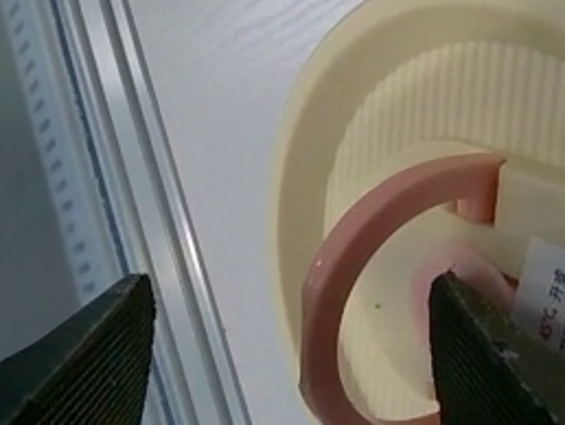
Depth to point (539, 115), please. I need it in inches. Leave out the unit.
5.2
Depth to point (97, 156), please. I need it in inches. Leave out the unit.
16.2
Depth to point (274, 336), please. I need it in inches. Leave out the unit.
12.5
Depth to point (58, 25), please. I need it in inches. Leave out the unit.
16.4
